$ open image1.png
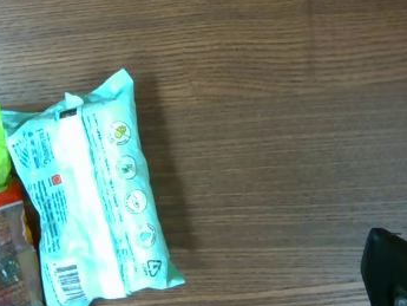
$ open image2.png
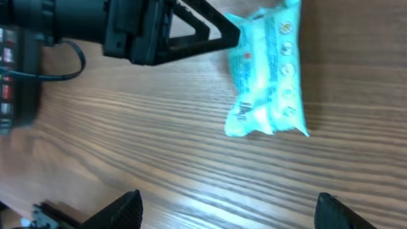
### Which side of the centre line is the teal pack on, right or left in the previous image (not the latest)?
left

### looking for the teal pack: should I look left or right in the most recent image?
right

